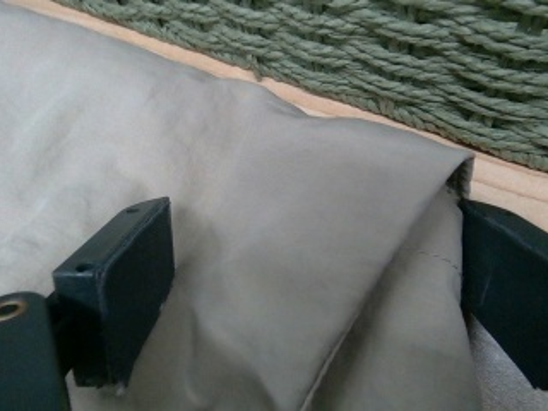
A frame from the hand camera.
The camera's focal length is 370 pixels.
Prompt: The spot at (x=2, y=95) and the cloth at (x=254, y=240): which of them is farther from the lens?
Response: The spot at (x=2, y=95).

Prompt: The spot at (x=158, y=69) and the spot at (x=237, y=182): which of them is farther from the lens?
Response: The spot at (x=158, y=69).

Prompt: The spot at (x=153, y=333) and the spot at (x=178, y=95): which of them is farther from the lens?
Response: The spot at (x=178, y=95).

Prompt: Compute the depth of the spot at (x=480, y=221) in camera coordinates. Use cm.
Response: 8.2 centimetres.

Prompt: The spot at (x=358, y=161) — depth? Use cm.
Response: 8.7 centimetres.

